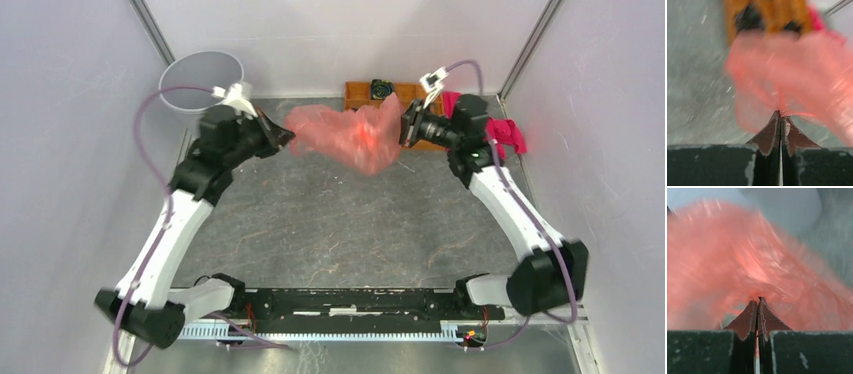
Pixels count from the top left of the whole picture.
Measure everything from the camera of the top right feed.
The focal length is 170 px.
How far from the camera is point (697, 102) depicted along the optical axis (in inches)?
16.93

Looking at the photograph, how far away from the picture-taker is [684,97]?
417 mm

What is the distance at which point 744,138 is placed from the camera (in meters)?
0.470

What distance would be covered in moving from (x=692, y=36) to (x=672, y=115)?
0.664 feet

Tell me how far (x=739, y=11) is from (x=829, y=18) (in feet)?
1.907

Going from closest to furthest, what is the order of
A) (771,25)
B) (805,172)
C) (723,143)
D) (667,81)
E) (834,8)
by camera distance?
(805,172) → (667,81) → (723,143) → (771,25) → (834,8)

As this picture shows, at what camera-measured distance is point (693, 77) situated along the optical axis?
43.6 cm

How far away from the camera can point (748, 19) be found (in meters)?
0.494

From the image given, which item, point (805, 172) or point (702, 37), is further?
point (702, 37)

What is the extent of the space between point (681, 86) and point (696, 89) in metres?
0.034

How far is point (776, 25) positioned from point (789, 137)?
544 mm

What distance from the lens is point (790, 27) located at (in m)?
0.557

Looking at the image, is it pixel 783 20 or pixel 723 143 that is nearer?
pixel 723 143

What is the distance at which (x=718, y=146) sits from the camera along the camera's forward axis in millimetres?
35

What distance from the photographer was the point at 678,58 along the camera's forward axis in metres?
0.427

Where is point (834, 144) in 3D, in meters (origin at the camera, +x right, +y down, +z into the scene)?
(0.306, 0.213, 0.655)

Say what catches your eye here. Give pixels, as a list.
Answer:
- bag (832, 77)

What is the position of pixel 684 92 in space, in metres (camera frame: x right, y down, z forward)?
(-0.175, -0.002, 0.419)
